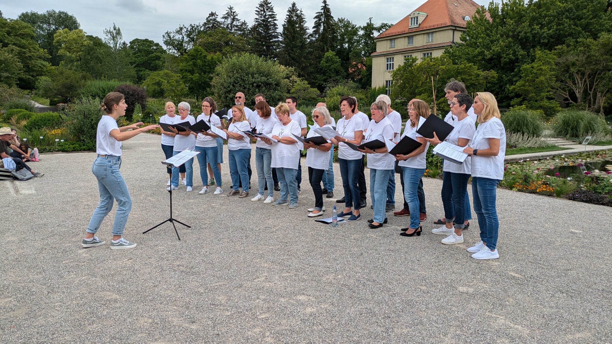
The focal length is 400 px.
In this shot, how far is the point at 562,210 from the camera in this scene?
736cm

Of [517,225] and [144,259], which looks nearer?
[144,259]

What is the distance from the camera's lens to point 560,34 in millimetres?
33125

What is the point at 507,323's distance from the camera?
11.2 ft

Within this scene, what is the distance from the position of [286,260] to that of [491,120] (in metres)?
2.87

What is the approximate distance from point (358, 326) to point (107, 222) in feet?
15.9

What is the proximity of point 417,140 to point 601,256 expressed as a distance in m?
2.65

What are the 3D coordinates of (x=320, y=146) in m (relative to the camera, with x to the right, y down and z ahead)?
(0.23, -0.41, 6.55)

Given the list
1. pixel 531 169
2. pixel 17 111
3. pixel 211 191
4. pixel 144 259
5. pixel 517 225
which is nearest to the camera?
pixel 144 259

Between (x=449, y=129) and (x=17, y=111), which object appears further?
(x=17, y=111)

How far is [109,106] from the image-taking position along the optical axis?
4.88 metres

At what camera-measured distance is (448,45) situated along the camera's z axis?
148 ft

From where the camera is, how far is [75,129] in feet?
54.0

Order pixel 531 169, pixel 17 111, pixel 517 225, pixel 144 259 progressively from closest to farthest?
1. pixel 144 259
2. pixel 517 225
3. pixel 531 169
4. pixel 17 111

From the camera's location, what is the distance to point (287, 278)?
432cm

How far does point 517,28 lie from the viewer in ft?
112

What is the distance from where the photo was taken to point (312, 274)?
441 centimetres

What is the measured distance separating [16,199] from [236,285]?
663cm

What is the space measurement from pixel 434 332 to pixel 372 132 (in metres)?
3.21

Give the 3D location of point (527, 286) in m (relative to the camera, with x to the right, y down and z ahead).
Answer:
(2.28, 1.18, 4.11)

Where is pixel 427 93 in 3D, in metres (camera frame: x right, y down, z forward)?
(7.82, -5.07, 25.81)

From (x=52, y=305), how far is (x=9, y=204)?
17.4 feet

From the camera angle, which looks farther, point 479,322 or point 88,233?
point 88,233
